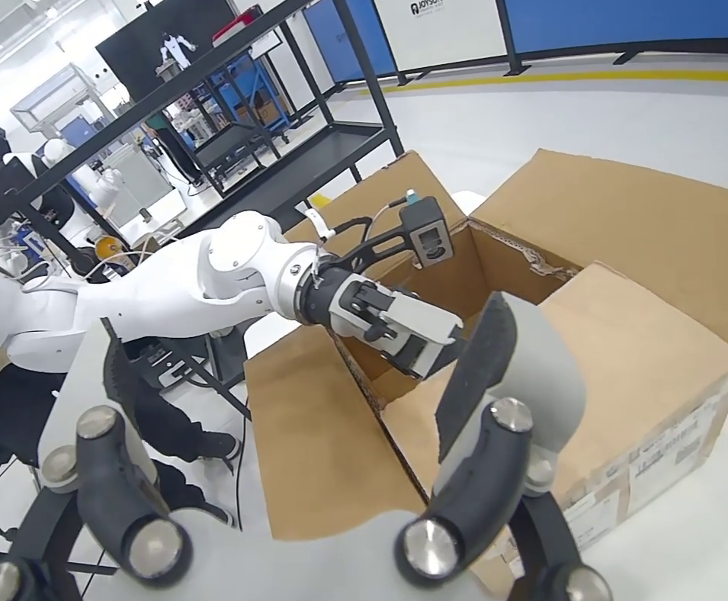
Which one is more distant from the lens: the spot at pixel (x=421, y=582) or the spot at pixel (x=429, y=475)?
Answer:
the spot at pixel (x=429, y=475)
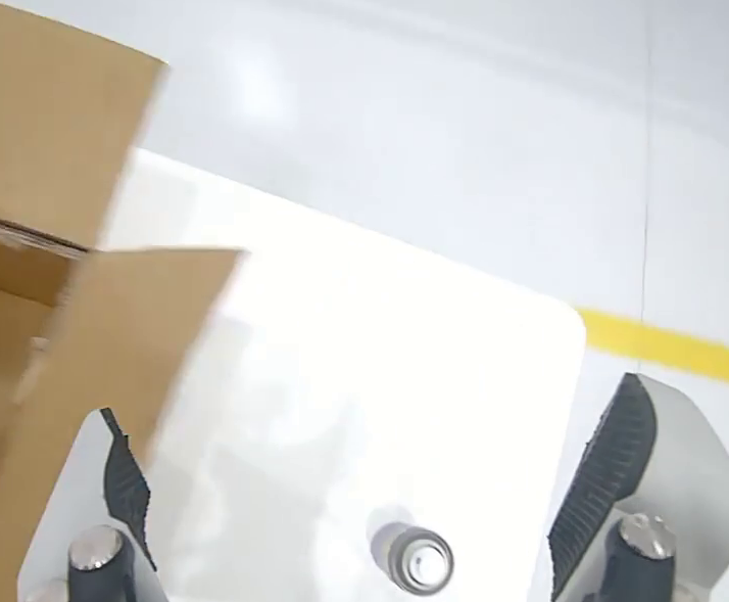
Which one is more distant from the lens: the container at (x=418, y=559) or the box at (x=111, y=352)?
Answer:
the container
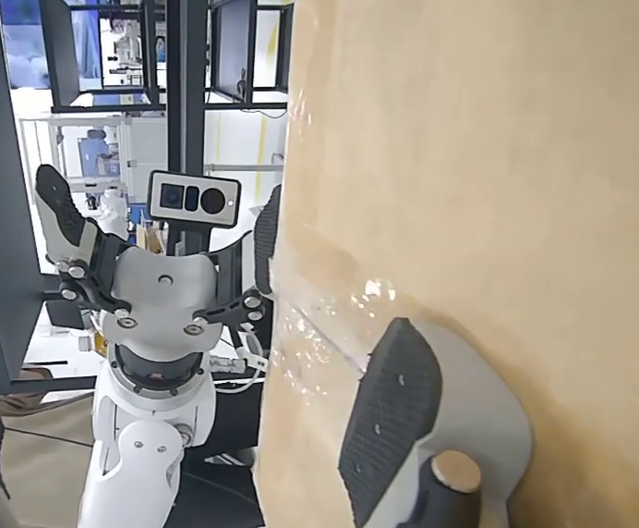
Which one is more distant from the lens: the spot at pixel (x=158, y=389) or the taped cardboard at (x=558, y=170)?
Answer:
the spot at pixel (x=158, y=389)
